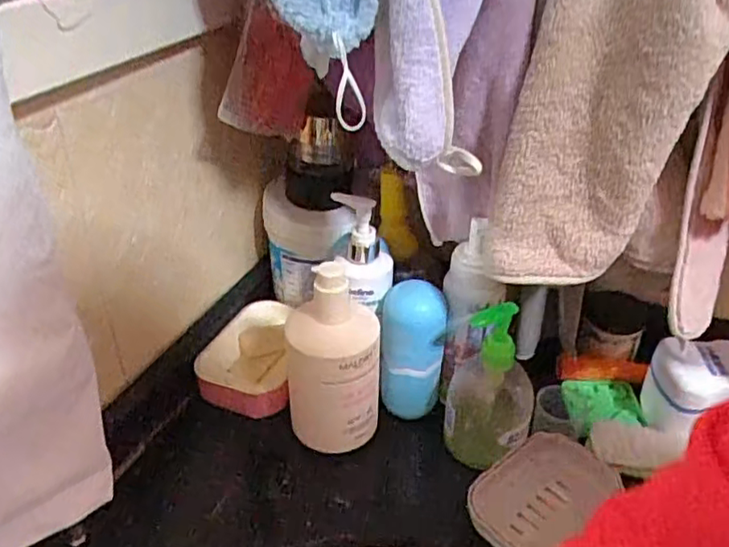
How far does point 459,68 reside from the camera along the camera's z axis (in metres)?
0.42

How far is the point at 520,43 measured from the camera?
1.485 ft

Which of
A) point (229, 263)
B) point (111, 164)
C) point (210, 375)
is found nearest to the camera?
point (111, 164)

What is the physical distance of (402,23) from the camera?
365 mm

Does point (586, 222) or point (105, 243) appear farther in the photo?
point (105, 243)

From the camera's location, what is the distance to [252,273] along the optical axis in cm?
66.7

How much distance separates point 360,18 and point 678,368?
0.38 metres

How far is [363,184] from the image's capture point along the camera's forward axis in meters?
0.62

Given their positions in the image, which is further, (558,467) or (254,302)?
(254,302)

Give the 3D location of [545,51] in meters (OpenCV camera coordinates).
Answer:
(0.114, -0.140, 0.394)

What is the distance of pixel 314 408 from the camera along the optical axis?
0.51 m

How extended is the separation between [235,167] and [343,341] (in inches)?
8.68

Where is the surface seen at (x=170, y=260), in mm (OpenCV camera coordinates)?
(-174, -12, 562)

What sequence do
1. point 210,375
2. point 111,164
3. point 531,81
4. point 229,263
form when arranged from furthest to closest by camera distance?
point 229,263 → point 210,375 → point 111,164 → point 531,81

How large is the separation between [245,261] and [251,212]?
5.4cm

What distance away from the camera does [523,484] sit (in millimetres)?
495

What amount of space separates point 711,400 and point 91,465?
473 mm

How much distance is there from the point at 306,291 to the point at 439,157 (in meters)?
0.26

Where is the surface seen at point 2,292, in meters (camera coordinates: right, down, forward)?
(-0.180, 0.009, 0.311)

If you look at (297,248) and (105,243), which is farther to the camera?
(297,248)

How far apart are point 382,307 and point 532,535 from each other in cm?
21.1

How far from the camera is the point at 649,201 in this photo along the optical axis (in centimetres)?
41.7

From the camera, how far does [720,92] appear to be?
0.38 meters
